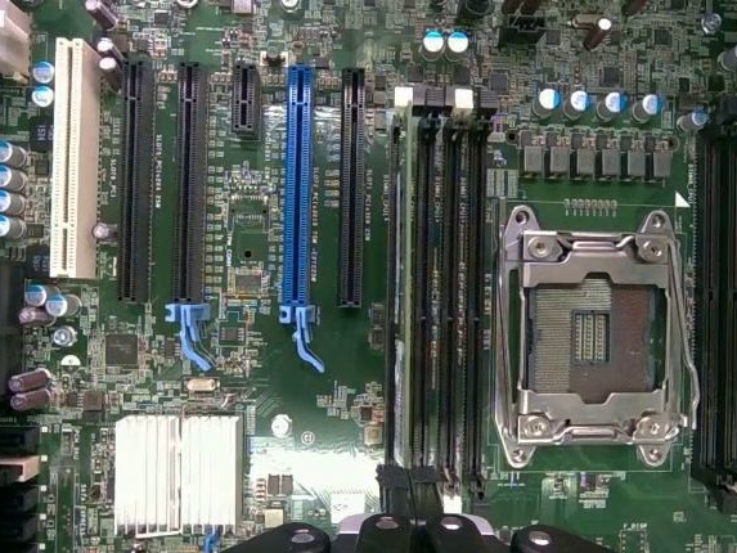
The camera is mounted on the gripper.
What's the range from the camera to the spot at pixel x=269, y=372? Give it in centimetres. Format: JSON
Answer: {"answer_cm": 19.8}
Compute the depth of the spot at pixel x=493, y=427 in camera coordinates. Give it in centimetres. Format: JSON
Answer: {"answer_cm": 19.8}
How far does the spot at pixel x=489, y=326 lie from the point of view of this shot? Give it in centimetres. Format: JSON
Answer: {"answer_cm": 19.9}
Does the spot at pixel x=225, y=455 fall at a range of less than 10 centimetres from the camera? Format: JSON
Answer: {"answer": false}
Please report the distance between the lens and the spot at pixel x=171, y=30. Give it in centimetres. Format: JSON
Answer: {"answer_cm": 20.3}
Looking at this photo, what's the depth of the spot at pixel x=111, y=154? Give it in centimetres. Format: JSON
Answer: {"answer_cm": 20.1}
